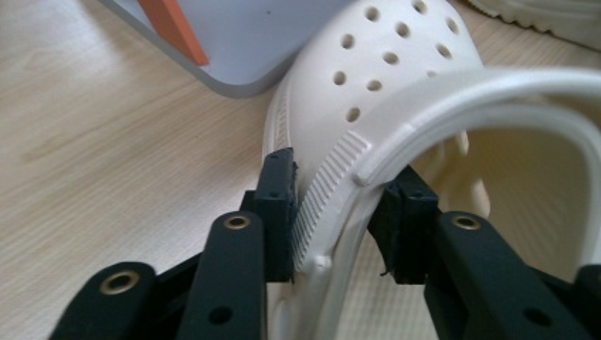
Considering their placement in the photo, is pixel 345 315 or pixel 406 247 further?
pixel 345 315

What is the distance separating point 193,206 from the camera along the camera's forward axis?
15.5 cm

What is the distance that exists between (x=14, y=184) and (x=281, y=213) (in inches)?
5.87

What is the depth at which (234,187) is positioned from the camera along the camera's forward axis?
0.535ft

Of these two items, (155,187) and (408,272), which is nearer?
(408,272)

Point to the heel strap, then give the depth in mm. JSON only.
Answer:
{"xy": [496, 88], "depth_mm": 76}

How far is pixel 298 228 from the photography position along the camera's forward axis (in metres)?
0.09

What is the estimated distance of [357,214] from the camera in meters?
0.08

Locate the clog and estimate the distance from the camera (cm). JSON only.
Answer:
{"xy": [396, 106], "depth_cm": 8.3}

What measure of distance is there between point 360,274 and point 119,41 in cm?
20.4

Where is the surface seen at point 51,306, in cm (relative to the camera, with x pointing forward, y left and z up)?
(12.7, 10.3, -5.7)

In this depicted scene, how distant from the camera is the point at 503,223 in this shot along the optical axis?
5.55 inches

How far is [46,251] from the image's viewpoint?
136mm

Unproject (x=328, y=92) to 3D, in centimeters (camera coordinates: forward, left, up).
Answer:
(11.9, -1.1, 3.0)

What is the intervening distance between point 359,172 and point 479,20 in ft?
0.90

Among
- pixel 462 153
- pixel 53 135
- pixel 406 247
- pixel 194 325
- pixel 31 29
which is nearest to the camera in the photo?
pixel 194 325

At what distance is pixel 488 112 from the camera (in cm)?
8.2

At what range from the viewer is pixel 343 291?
8.7 centimetres

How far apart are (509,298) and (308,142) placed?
0.08 m
